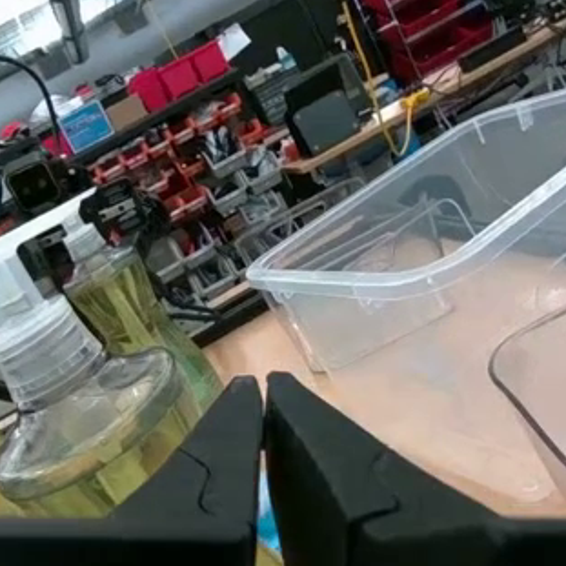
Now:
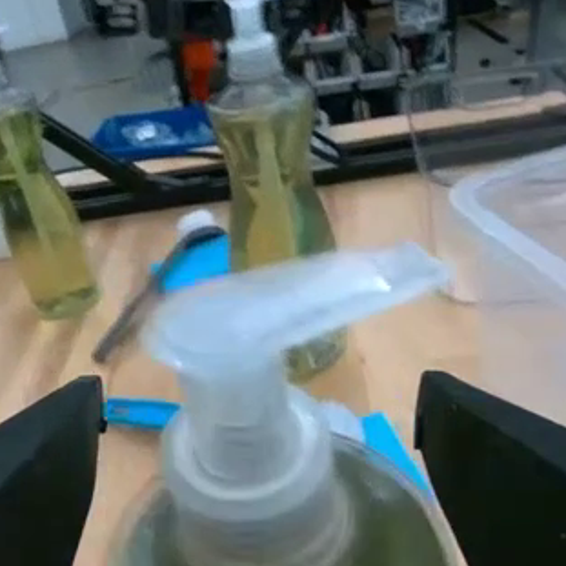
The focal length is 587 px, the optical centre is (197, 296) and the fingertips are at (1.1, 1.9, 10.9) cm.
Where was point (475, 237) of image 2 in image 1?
[279, 294]
